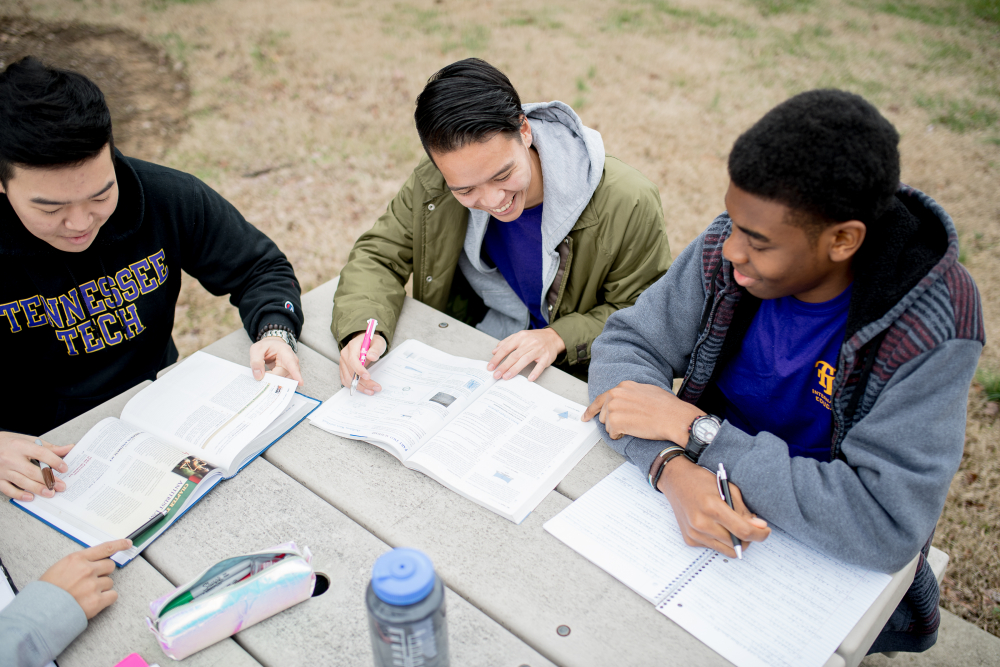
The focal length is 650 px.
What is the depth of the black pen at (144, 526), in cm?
132.3
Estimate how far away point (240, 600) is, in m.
1.135
